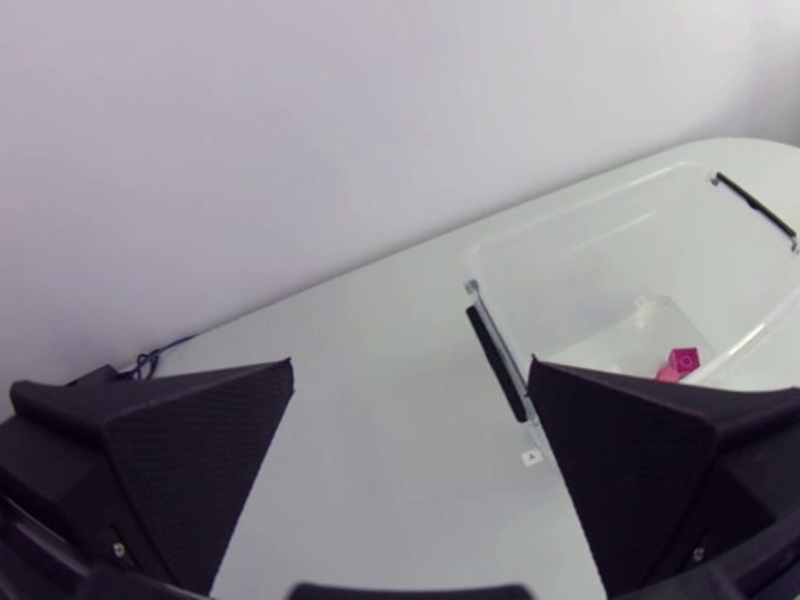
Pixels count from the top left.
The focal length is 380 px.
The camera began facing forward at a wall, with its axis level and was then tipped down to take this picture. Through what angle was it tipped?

approximately 45 degrees

